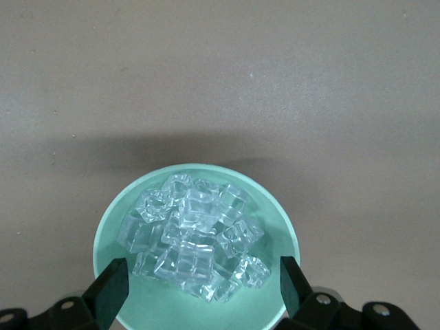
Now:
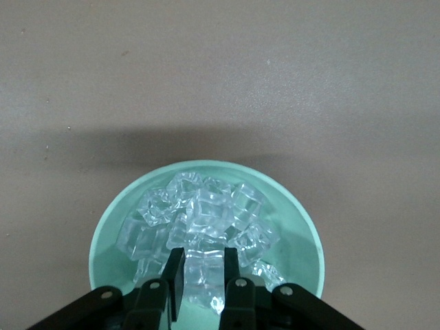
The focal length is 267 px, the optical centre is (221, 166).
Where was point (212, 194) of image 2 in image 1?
[201, 193]
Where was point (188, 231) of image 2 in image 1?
[180, 226]
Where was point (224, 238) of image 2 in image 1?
[213, 233]
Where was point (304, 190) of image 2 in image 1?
[286, 189]
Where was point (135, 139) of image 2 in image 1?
[133, 145]
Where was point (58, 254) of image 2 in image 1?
[65, 250]
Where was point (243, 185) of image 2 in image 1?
[229, 186]
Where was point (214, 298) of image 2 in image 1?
[203, 286]
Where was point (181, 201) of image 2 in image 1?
[174, 200]
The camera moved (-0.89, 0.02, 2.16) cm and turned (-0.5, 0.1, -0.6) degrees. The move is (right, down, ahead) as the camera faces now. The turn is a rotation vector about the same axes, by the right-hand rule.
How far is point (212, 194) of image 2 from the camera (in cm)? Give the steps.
In image 1: (201, 193)
Lens distortion: small
With the camera's turn undone = (201, 193) rotated by (0.5, -0.1, 0.6) degrees = (200, 190)
Disparity in x = 200 - 212 = -12 px
Pixels from centre = 200 - 221 = -21 px
Depth = (focal length * move right - pixels from centre * move ahead) / disparity = (267 * (-0.89) - (-21) * 2.16) / (-12) = (-237.63 - (-45.36)) / (-12) = -192.27 / (-12) = 16.0 cm
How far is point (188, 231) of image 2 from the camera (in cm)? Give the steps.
In image 1: (180, 226)
Lens distortion: small
With the camera's turn undone = (180, 226) rotated by (0.5, -0.1, 0.6) degrees = (179, 223)
Disparity in x = 179 - 188 = -9 px, too small to triangulate
Depth by eye ≈ 17.2 cm
